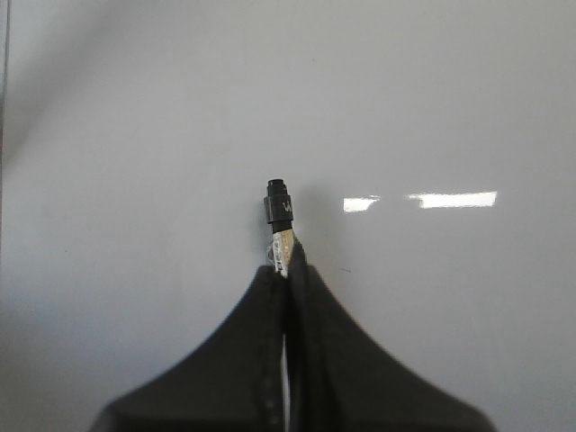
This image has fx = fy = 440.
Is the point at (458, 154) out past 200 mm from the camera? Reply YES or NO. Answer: YES
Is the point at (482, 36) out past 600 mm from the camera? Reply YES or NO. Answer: NO
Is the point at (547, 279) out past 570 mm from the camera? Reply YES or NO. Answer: NO
